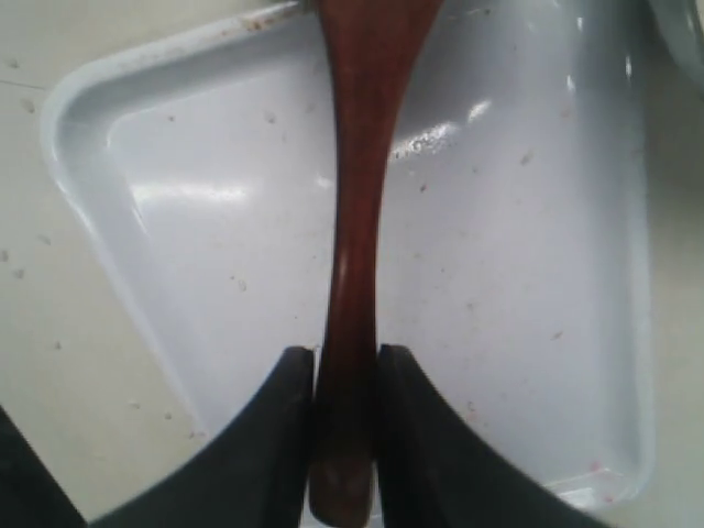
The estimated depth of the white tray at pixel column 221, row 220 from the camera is 203 millimetres.
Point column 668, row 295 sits 221 millimetres from the camera.
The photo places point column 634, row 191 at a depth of 200 millimetres.
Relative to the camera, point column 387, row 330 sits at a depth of 226 millimetres.
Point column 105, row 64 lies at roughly 177 millimetres from the camera.
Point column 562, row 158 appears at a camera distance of 194 millimetres.
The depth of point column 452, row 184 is 198 millimetres.
